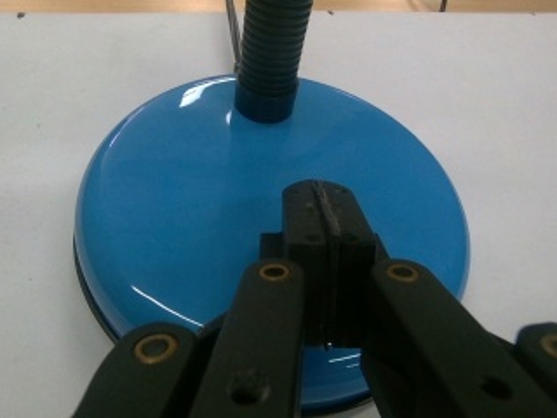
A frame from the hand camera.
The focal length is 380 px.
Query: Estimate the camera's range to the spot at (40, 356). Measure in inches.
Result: 4.2 in
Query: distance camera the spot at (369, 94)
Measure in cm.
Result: 21.7 cm
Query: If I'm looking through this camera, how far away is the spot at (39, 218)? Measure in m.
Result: 0.135 m
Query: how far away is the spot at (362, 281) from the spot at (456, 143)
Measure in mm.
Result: 152 mm
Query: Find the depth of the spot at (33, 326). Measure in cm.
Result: 11.2 cm
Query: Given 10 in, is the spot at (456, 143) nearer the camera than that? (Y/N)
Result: Y
